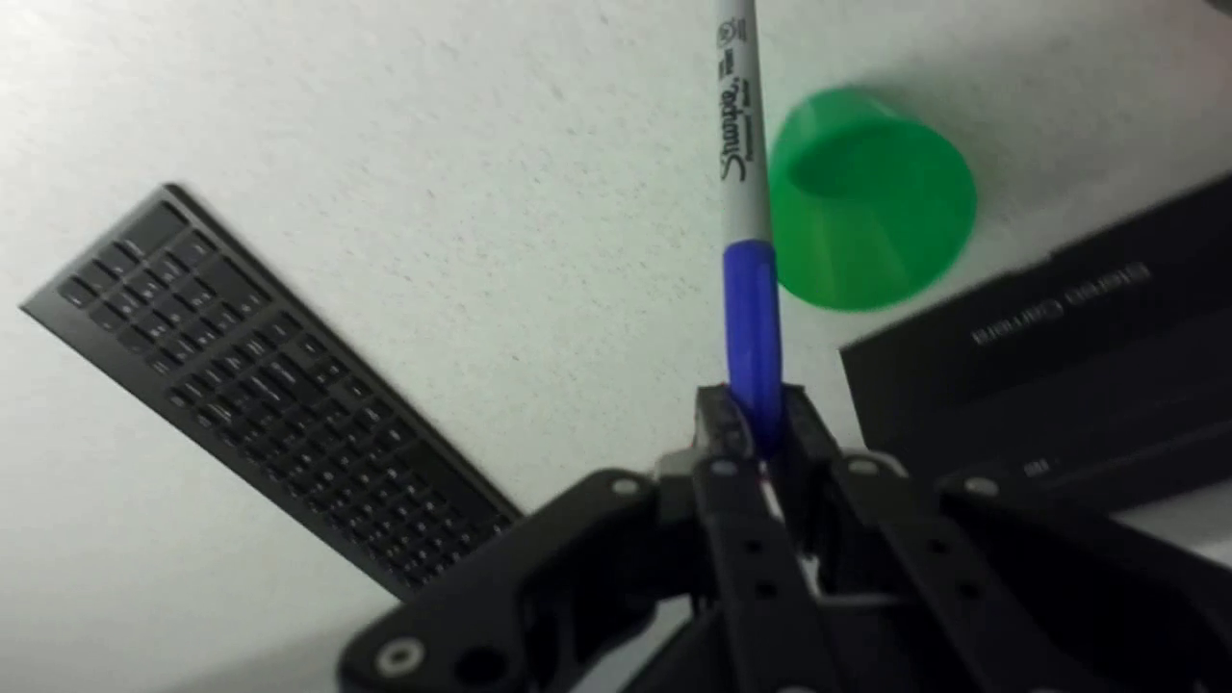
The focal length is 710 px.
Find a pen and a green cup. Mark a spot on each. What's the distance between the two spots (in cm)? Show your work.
Pen: pixel (751, 277), depth ≈ 16.8 cm
Green cup: pixel (870, 176), depth ≈ 31.2 cm
Difference across the image ≈ 9.9 cm
Depth difference = 31.2 - 16.8 = 14.4 cm
Distance = √(difference across the image² + depth difference²) = √(9.9² + 14.4²) = 17.5 cm
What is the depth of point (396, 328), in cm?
41.4
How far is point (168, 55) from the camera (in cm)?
32.8
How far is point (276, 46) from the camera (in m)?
0.321
